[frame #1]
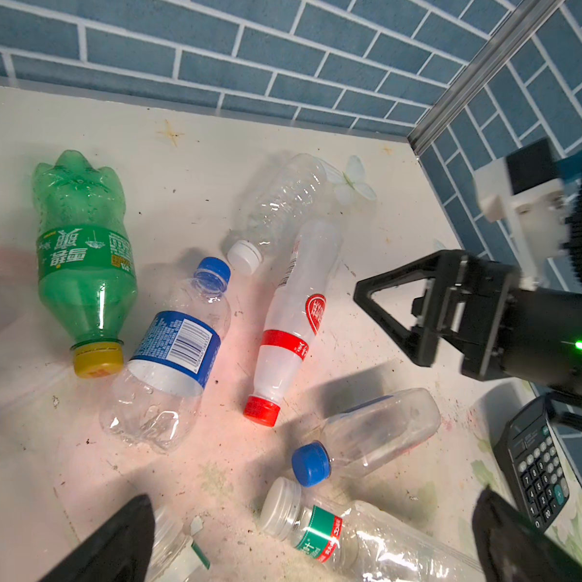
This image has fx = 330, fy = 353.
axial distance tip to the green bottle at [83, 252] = 16.3 centimetres
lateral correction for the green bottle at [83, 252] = left
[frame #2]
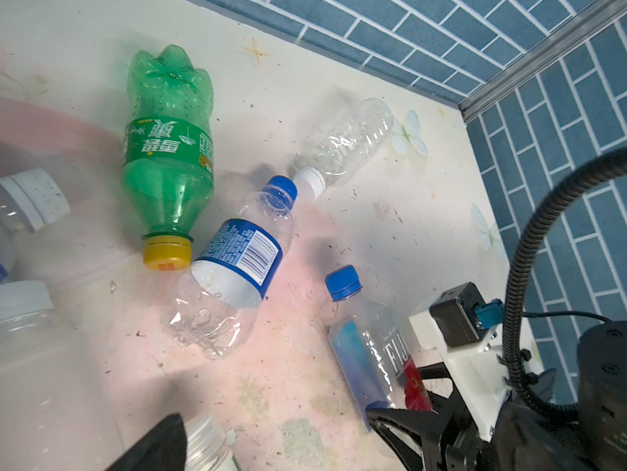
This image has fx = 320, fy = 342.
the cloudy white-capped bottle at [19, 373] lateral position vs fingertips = left by 15.4 centimetres
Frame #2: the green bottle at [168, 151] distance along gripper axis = 16.4 centimetres
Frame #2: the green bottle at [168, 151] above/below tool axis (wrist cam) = up by 4.0 centimetres
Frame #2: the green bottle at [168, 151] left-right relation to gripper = left
